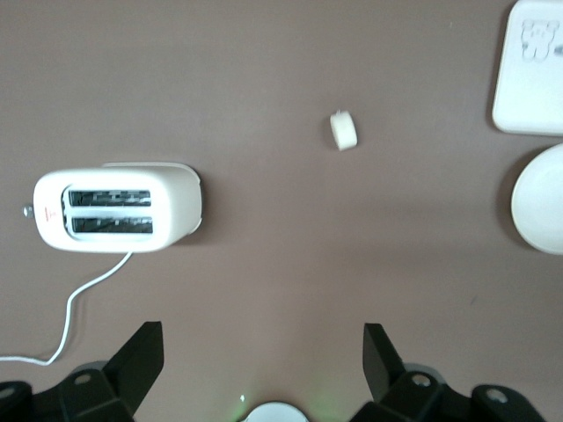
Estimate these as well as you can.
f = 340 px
the bun at [344, 130] range from camera: 585 mm
closer to viewer the point at [189, 98] vs the point at [56, 380]: the point at [189, 98]
the point at [270, 202] depth: 651 mm
the point at [148, 84] depth estimate: 625 mm
the point at [366, 109] depth (from camera): 614 mm
the point at [311, 361] z distance from camera: 702 mm
the point at [25, 176] distance to camera: 666 mm
